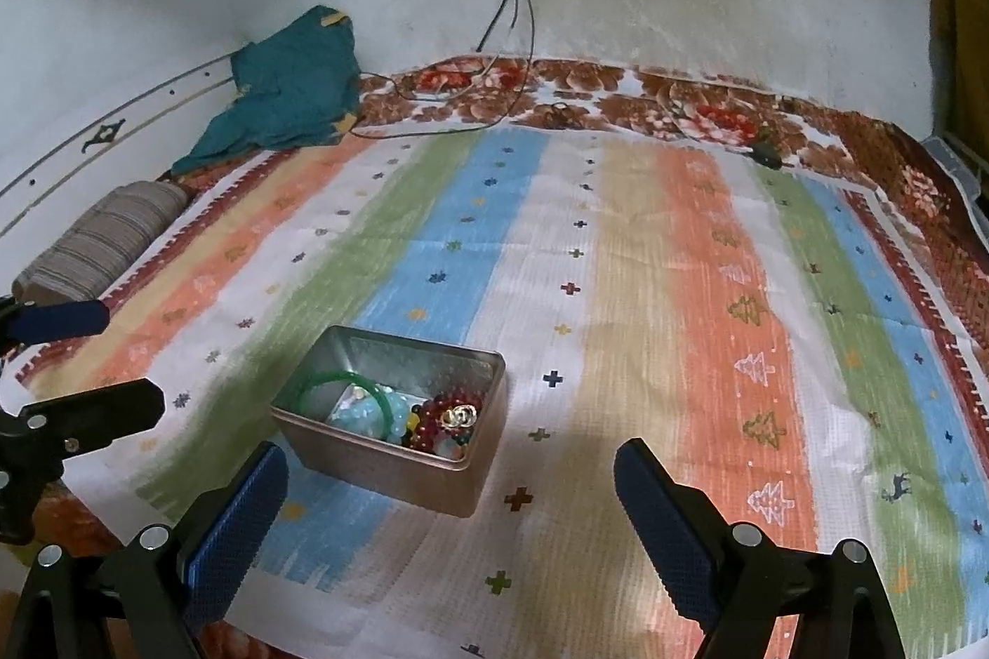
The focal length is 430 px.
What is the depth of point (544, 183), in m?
0.591
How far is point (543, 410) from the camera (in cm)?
32.4
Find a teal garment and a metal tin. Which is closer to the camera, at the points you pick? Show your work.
Teal garment: at (297, 81), depth ≈ 89.5 cm
Metal tin: at (414, 366), depth ≈ 32.9 cm
Compare the depths: 32.9 < 89.5
Closer: metal tin
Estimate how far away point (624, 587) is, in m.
0.212
